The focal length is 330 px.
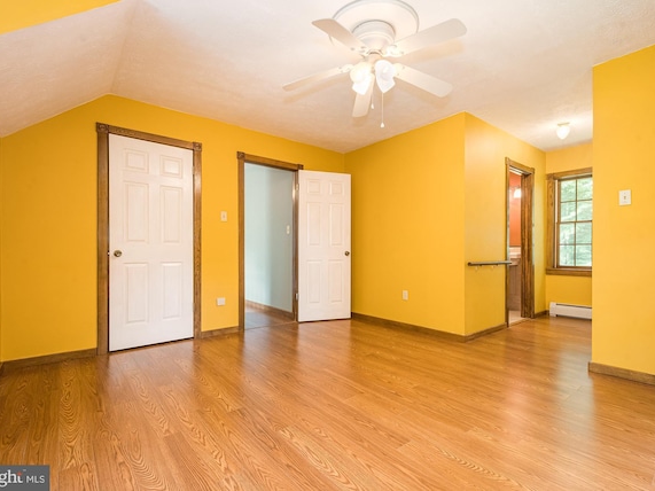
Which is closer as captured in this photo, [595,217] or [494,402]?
[494,402]

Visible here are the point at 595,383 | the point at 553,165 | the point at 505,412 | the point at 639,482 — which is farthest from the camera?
the point at 553,165

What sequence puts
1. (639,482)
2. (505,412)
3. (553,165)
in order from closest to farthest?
1. (639,482)
2. (505,412)
3. (553,165)

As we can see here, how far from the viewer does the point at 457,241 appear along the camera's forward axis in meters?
3.61

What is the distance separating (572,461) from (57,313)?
380 centimetres

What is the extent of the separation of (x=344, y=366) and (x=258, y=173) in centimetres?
365

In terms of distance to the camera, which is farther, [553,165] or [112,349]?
[553,165]

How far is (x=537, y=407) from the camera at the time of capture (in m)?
2.05

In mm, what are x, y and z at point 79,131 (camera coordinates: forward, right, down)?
(3064, -2230, -1029)

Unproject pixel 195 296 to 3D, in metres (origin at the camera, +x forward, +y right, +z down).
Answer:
(3.69, -1.44, 0.56)

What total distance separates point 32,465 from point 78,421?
0.39 meters

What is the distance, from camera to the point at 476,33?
7.28 ft

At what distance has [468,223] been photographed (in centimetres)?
360

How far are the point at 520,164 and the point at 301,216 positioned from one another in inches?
121

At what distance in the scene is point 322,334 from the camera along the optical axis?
12.8ft

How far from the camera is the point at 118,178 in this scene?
10.7 feet

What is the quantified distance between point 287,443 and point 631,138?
3.23 metres

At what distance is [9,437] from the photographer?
1.78m

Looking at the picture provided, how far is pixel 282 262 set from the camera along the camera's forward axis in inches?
195

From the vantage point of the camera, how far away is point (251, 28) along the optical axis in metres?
2.19

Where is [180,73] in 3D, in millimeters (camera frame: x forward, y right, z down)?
(2806, -1220, -1429)

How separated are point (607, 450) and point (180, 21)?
3.38 meters

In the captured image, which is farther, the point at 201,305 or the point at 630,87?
the point at 201,305
